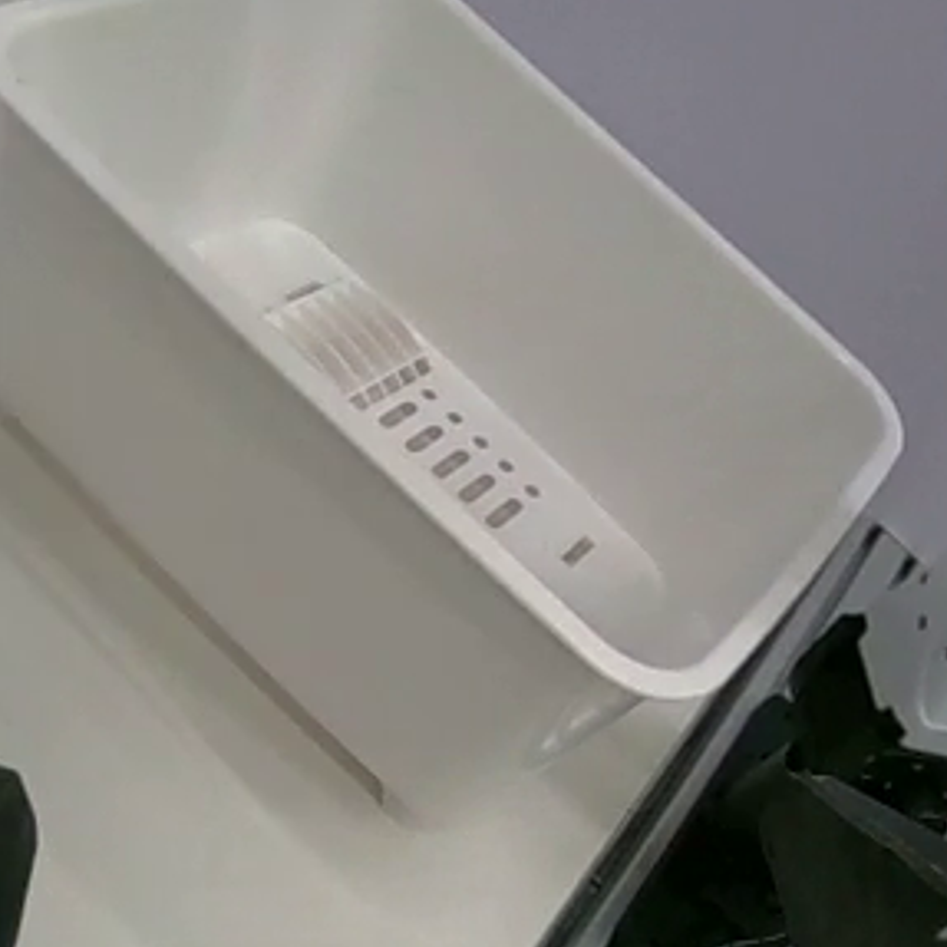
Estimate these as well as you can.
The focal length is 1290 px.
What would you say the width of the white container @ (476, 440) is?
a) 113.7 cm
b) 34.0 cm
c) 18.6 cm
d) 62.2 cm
b) 34.0 cm
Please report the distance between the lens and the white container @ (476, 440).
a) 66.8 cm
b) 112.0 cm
a) 66.8 cm
